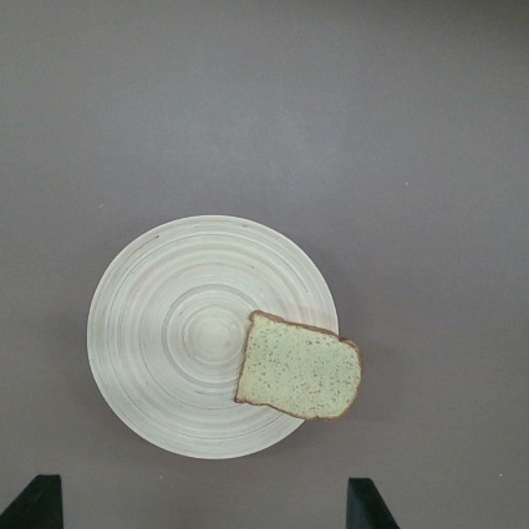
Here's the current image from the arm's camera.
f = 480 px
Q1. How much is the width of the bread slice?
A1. Approx. 13.7 cm.

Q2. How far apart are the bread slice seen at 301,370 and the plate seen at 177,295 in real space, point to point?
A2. Approx. 17.4 cm.

